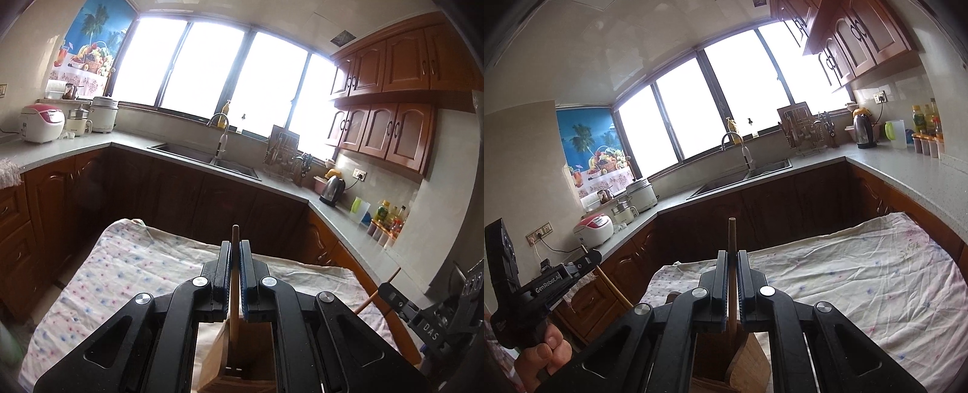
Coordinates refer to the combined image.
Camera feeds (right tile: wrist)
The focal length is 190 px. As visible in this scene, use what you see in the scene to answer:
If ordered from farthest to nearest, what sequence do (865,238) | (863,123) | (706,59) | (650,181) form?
1. (650,181)
2. (706,59)
3. (863,123)
4. (865,238)

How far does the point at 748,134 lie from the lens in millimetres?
1643

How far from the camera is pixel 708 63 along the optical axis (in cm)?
153.3

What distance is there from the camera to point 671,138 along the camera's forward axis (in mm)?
1944

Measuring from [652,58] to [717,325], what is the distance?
2.273 metres

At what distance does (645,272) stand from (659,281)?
744mm

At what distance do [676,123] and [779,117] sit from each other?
1.164m

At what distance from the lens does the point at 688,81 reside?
167.2cm

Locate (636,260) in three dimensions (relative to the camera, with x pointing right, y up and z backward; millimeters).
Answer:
(-632, -359, -1114)

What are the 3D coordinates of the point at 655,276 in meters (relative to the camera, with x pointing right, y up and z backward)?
(-0.254, -0.237, -0.566)

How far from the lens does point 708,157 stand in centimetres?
175.0

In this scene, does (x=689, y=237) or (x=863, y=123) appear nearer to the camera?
(x=863, y=123)

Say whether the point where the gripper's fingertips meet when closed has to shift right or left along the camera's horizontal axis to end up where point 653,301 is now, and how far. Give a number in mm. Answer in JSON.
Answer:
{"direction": "left", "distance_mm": 223}

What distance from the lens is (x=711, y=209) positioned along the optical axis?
4.240 feet

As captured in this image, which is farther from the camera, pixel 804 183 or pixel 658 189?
pixel 658 189

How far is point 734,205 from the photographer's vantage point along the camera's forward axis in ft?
4.075

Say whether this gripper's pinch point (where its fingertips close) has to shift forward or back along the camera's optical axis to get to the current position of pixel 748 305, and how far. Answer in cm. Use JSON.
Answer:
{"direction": "back", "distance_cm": 5.7}

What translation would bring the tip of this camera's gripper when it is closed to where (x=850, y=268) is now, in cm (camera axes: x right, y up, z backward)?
(25.2, -9.1, -18.5)

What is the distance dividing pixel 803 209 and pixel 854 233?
768 millimetres

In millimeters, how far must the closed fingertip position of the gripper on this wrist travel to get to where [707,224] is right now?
1237

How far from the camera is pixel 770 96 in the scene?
1.553 m

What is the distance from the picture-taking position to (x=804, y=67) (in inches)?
52.85

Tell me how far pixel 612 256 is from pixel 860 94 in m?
2.362

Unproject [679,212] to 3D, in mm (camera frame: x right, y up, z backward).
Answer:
(-373, -35, -1365)

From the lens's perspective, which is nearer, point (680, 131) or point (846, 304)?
point (846, 304)

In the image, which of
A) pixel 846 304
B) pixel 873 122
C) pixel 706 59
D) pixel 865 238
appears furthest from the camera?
pixel 706 59

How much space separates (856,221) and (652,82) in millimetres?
2447
